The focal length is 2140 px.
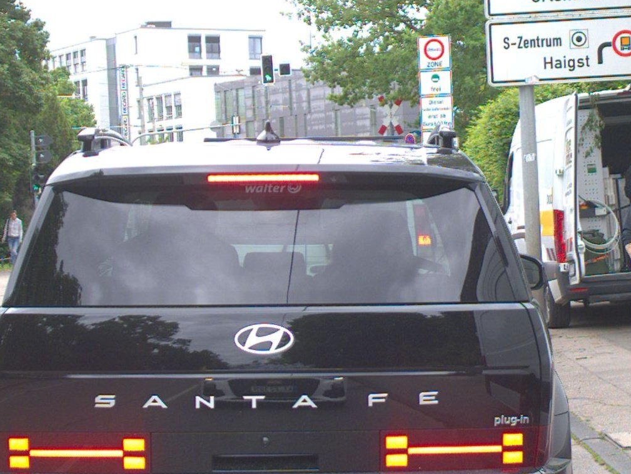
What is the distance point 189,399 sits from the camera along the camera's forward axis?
20.0ft

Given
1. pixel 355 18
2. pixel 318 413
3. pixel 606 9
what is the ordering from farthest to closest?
1. pixel 355 18
2. pixel 606 9
3. pixel 318 413

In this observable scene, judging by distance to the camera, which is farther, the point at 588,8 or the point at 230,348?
the point at 588,8

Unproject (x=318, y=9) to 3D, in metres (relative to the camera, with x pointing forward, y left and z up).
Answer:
(62.70, -0.08, 6.61)

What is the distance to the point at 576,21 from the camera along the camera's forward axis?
22849 mm

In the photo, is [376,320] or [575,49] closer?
[376,320]

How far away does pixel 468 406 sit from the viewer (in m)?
6.00

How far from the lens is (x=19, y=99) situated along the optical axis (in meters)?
60.8

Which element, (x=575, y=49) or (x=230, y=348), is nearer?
(x=230, y=348)

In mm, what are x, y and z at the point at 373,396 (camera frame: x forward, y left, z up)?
(6040, -164, -445)

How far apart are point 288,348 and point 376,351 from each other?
0.86ft

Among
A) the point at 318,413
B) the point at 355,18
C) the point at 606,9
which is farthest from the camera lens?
the point at 355,18

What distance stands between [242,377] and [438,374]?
1.80 feet

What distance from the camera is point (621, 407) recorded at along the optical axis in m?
15.5

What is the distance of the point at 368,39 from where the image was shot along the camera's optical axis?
6129 centimetres

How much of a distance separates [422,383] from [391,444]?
0.63ft

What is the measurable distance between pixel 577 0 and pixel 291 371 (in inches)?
682

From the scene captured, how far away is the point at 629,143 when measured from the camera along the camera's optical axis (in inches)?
1013

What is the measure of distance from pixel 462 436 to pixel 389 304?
423mm

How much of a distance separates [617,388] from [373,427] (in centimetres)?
1110

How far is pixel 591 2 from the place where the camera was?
22.8 metres

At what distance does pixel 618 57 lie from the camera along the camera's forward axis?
22789mm

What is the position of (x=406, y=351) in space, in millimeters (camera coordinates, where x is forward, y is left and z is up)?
(6012, -257, -319)
